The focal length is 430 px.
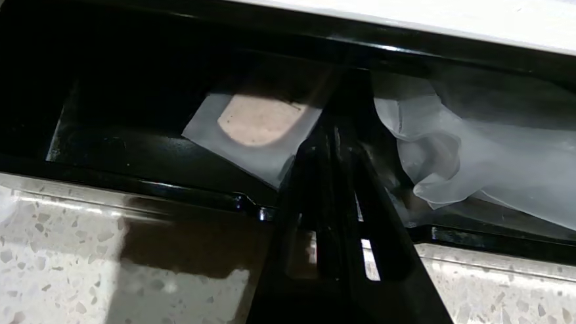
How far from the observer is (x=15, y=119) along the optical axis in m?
0.133

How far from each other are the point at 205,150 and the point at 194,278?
4.5 centimetres

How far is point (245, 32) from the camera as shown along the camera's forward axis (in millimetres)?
101

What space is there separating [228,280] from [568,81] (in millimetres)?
116

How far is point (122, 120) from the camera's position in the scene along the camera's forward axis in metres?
0.157

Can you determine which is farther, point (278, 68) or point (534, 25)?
point (278, 68)

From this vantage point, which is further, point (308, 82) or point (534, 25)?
point (308, 82)

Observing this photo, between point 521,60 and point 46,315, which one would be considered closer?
point 521,60

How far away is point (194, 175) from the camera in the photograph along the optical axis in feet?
0.497

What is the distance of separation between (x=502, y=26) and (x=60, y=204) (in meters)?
0.152

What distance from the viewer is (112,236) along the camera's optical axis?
0.501 ft

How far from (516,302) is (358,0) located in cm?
12.1

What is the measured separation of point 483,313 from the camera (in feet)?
0.489

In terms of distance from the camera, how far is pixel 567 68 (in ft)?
0.320

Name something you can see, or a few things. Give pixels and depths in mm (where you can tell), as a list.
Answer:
- flat sachet (254, 125): 142 mm
- crumpled clear bag (505, 158)

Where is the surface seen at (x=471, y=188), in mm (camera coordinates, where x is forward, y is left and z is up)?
(130, -57, -8)

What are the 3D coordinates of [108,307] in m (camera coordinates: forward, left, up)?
(0.146, 0.061, -0.050)

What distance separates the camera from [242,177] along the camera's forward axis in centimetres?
15.0
